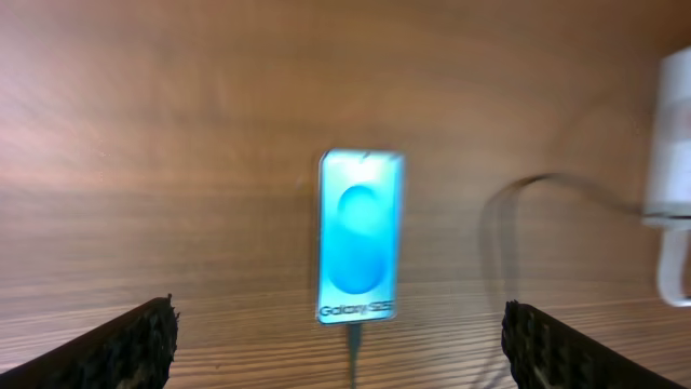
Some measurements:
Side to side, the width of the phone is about 0.070 m.
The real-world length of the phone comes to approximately 0.145 m.
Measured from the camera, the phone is 0.286 m away.
